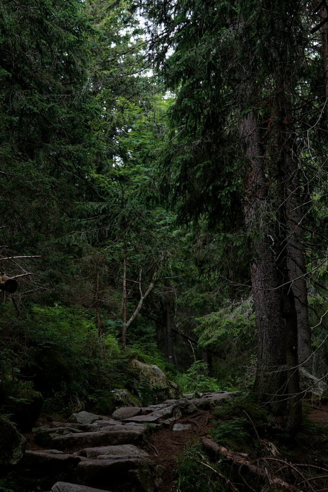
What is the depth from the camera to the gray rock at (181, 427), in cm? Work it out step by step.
Opposite edges: (172, 427), (191, 427)
Physical size across the view ≈ 32.6 cm
Size in pixels = 191 − 172 = 19 px
Focal length ≈ 330 px
Depth = focal length × physical size / size in pixels = 330 × 32.6 / 19 = 566.2 cm
